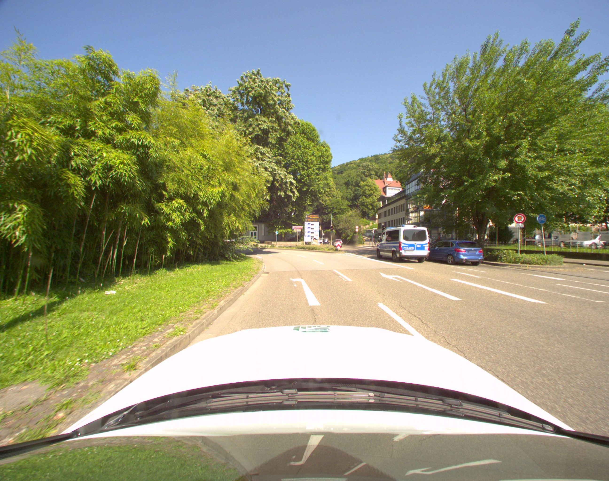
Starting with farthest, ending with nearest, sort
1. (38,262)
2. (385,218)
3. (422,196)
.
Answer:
(385,218), (422,196), (38,262)

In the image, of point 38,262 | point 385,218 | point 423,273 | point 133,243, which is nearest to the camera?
point 38,262

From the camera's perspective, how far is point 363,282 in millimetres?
7866

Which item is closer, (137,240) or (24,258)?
(24,258)

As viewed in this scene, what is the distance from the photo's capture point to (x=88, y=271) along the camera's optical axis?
6798 mm

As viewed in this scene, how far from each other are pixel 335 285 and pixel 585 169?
53.7 ft

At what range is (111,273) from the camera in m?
7.93

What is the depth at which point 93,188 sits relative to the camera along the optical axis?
5.43 metres

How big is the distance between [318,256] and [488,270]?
12242 mm

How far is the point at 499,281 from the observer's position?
7.94 meters

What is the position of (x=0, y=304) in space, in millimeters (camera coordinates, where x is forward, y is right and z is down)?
(4464, -6042, 1263)

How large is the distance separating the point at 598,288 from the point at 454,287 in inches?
189

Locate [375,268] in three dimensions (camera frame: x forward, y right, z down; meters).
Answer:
(11.46, 3.37, 1.47)

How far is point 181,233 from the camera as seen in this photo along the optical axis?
8961 millimetres

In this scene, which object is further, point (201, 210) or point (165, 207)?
point (201, 210)

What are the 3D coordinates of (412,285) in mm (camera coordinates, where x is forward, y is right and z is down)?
(7189, 3272, 1454)

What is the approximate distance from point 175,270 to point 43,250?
4.56 metres

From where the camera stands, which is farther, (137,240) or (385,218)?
(385,218)

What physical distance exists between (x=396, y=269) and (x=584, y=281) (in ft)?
21.0

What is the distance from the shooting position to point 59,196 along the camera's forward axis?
4.71m

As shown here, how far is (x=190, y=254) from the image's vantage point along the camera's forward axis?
12.4 m

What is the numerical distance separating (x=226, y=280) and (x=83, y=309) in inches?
133

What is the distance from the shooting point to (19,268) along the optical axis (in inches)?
203
